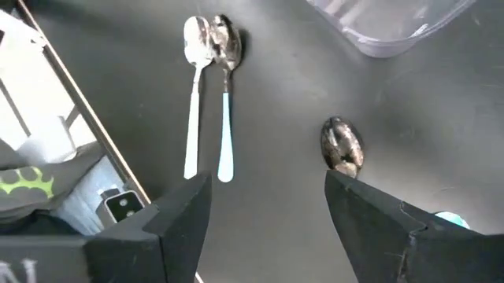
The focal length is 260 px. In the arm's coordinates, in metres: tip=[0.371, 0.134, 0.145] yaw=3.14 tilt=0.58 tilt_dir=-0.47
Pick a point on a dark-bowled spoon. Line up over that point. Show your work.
Dark-bowled spoon: pixel (342, 147)
Where the gripper would land: (340, 146)
Error right in the picture ~ 0.003 m
Error up in the picture ~ -0.001 m
Picture right, in the arm's axes = (cos(yaw), sin(yaw)) = (cos(3.14), sin(3.14)) = (-1.000, 0.002)
Picture up, in the arm's axes = (-sin(yaw), cos(yaw)) = (-0.002, -1.000)
Move = error right * picture right + error up * picture up = 0.003 * (-1.000, 0.002) + (-0.001) * (-0.002, -1.000) = (-0.003, 0.001) m
New position = tip + move = (0.371, 0.134) + (-0.003, 0.001) = (0.368, 0.135) m
Length of the move = sqrt((-0.003)**2 + 0.001**2) = 0.003 m
Already lined up (within 0.02 m)? 0.003 < 0.02, so yes
